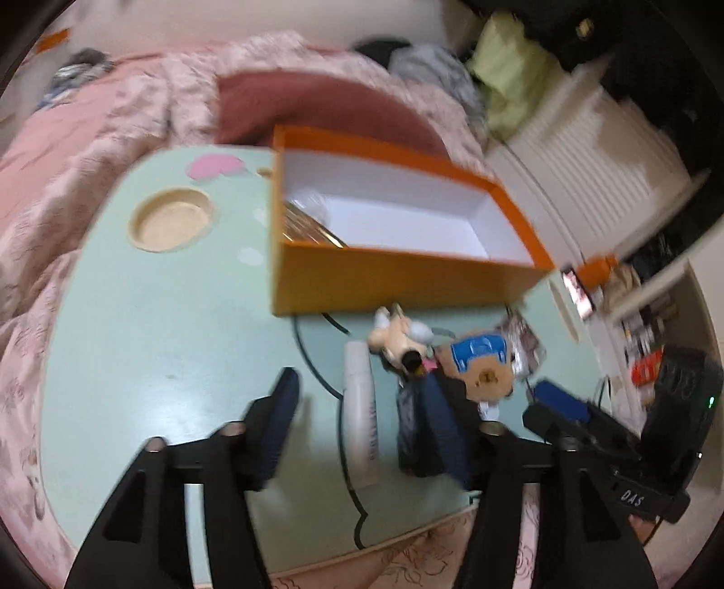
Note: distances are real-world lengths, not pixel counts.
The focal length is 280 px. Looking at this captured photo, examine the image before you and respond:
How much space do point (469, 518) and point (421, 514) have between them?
3.6 cm

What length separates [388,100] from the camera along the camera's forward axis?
29.0 centimetres

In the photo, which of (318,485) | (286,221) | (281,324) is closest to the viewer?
(318,485)

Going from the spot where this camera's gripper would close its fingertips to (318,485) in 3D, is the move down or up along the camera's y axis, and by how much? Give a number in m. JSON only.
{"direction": "down", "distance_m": 0.061}

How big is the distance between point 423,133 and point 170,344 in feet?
1.18

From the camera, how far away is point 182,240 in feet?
0.56

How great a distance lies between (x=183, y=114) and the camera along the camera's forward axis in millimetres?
337

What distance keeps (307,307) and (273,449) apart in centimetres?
10.1

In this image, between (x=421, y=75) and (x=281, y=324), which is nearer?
(x=281, y=324)

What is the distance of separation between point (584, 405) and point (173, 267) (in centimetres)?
33.0

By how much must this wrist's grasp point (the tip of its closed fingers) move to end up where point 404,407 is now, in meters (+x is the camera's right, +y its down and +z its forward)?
(0.026, 0.024, 0.018)

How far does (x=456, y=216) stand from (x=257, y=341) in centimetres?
25.7

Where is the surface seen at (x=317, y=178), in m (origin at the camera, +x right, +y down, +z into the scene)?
(-0.037, -0.109, 0.222)

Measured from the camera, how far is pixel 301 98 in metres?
0.24

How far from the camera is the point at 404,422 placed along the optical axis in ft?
0.47

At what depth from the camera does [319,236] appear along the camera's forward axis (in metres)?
0.20

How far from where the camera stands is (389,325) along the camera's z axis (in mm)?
167

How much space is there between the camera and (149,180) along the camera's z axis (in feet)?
0.61

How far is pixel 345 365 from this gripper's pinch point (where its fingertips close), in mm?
30

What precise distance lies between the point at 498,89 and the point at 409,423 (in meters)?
1.02

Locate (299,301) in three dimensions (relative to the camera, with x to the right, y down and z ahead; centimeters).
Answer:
(-3.5, -0.1, 16.0)

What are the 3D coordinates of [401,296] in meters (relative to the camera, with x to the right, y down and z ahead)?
(0.027, -0.005, 0.180)

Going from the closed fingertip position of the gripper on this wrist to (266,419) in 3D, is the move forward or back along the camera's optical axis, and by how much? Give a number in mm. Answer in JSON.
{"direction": "back", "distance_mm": 48}

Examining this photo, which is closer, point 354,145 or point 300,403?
point 300,403

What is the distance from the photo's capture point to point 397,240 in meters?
0.24

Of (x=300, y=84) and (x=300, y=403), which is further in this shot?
(x=300, y=84)

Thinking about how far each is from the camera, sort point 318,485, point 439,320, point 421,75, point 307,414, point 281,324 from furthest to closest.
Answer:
point 421,75 > point 439,320 > point 281,324 > point 307,414 > point 318,485
